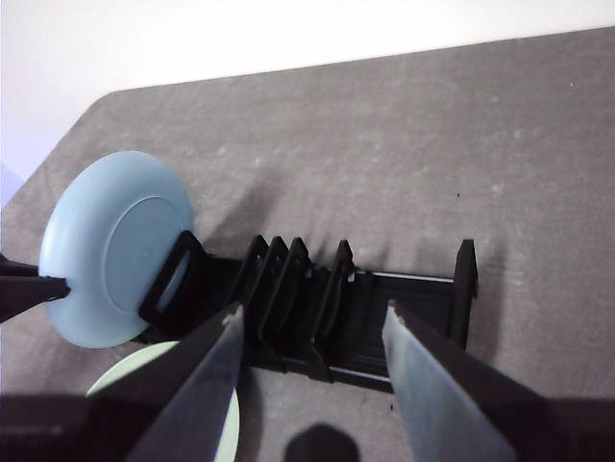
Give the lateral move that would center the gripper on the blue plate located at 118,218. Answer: left: 17.4 cm
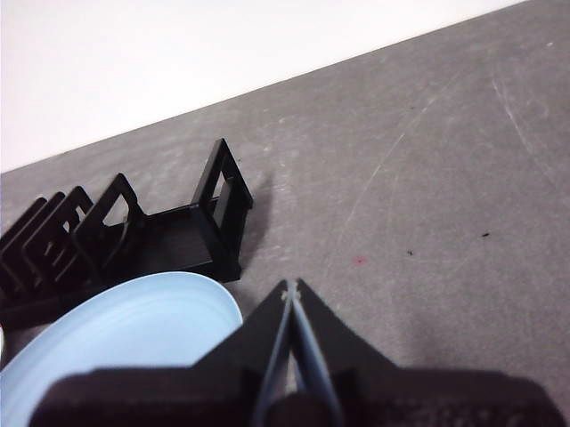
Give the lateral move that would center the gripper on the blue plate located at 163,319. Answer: left: 10.2 cm
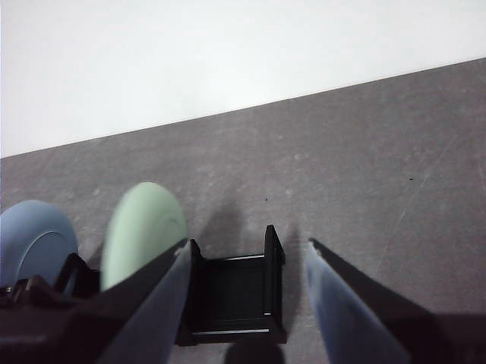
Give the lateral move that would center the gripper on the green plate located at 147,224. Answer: left: 10.4 cm
